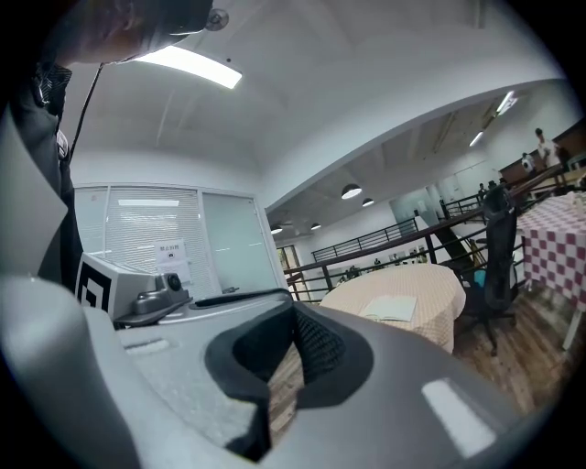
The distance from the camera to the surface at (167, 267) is 1.27 metres.
